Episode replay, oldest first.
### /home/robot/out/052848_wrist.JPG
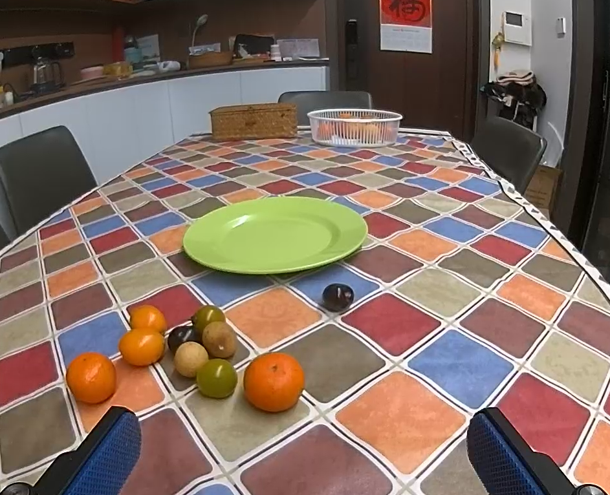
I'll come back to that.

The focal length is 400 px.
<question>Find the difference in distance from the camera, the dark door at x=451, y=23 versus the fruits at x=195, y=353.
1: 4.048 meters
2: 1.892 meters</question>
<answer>2</answer>
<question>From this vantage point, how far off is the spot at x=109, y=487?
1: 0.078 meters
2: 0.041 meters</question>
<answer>1</answer>
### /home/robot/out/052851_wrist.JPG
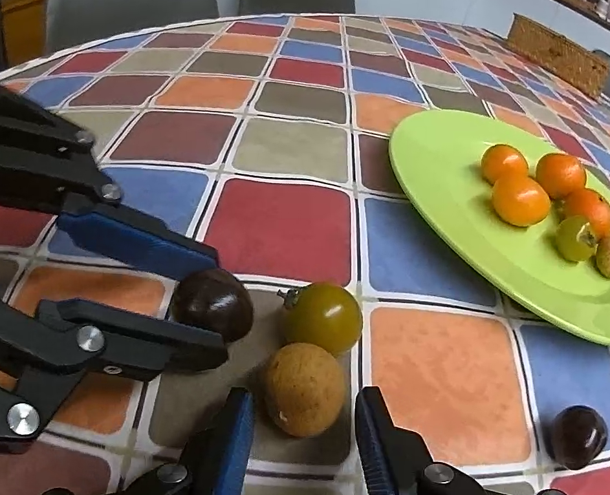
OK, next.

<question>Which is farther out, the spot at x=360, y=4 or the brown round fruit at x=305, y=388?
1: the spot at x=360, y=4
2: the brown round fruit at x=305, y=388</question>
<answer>1</answer>
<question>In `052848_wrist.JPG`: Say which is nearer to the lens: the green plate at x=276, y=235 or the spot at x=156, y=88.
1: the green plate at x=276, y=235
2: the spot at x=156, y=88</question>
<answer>1</answer>
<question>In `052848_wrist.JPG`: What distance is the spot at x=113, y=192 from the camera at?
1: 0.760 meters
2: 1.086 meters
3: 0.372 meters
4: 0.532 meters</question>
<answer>1</answer>
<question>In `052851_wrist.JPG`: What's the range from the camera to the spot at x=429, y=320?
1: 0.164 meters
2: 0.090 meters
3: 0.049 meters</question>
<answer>1</answer>
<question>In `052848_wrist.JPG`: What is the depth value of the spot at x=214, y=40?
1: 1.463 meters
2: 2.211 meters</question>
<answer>2</answer>
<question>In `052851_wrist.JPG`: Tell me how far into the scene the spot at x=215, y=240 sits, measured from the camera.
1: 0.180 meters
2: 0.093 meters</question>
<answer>1</answer>
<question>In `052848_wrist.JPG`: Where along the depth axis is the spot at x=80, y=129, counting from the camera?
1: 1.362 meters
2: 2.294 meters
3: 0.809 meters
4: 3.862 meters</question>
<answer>1</answer>
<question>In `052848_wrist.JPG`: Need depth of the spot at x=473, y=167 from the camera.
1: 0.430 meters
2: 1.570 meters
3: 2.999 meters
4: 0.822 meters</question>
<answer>4</answer>
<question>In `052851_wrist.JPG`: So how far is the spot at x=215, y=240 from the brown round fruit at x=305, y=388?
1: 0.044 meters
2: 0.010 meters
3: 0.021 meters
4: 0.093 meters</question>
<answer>4</answer>
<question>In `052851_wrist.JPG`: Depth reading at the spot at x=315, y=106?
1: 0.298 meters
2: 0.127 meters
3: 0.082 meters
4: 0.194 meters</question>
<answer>1</answer>
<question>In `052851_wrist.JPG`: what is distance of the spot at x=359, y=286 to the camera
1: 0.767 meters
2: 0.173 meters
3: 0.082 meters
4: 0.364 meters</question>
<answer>2</answer>
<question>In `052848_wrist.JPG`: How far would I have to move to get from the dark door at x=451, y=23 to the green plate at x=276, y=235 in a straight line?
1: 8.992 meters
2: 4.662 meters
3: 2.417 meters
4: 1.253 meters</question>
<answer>3</answer>
